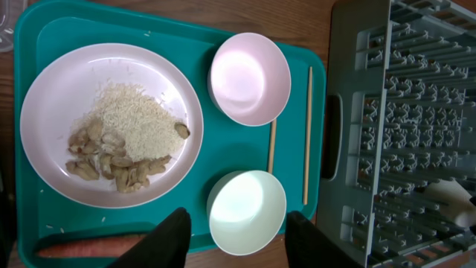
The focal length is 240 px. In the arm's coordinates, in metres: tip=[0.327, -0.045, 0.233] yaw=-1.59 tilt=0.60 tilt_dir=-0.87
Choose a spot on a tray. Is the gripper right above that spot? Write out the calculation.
Tray: at (62, 25)
Going straight down, the gripper lands at: (154, 149)
Offset right in the image ≈ -0.091 m
Offset up in the image ≈ 0.135 m
Image right, in the arm's axes = (cos(yaw), sin(yaw)) = (cos(-1.59), sin(-1.59)) = (-0.019, -1.000)
Image up, in the arm's axes = (-sin(yaw), cos(yaw)) = (1.000, -0.019)
Move = offset right × image right + offset up × image up = -0.091 × (-0.019, -1.000) + 0.135 × (1.000, -0.019) = (0.137, 0.088) m
Goal = tip + move = (0.327, -0.045) + (0.137, 0.088) = (0.464, 0.043) m
Distance to move = √(0.137² + 0.088²) = 0.163 m
Lined up (within 0.02 m)? 0.163 ≥ 0.02, so no
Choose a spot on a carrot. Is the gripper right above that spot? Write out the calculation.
Carrot: at (109, 246)
Going straight down, the gripper lands at: (154, 149)
Offset right in the image ≈ -0.052 m
Offset up in the image ≈ -0.111 m
Image right, in the arm's axes = (cos(yaw), sin(yaw)) = (cos(-1.59), sin(-1.59)) = (-0.019, -1.000)
Image up, in the arm's axes = (-sin(yaw), cos(yaw)) = (1.000, -0.019)
Move = offset right × image right + offset up × image up = -0.052 × (-0.019, -1.000) + (-0.111) × (1.000, -0.019) = (-0.110, 0.054) m
Goal = tip + move = (0.327, -0.045) + (-0.110, 0.054) = (0.217, 0.009) m
Distance to move = √((-0.110)² + 0.054²) = 0.123 m
Lined up (within 0.02 m)? 0.123 ≥ 0.02, so no
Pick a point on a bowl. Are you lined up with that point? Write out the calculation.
Bowl: at (250, 74)
Going straight down, the gripper lands at: (154, 149)
Offset right in the image ≈ 0.138 m
Offset up in the image ≈ 0.103 m
Image right, in the arm's axes = (cos(yaw), sin(yaw)) = (cos(-1.59), sin(-1.59)) = (-0.019, -1.000)
Image up, in the arm's axes = (-sin(yaw), cos(yaw)) = (1.000, -0.019)
Move = offset right × image right + offset up × image up = 0.138 × (-0.019, -1.000) + 0.103 × (1.000, -0.019) = (0.100, -0.140) m
Goal = tip + move = (0.327, -0.045) + (0.100, -0.140) = (0.427, -0.185) m
Distance to move = √(0.100² + (-0.140)²) = 0.172 m
Lined up (within 0.02 m)? 0.172 ≥ 0.02, so no
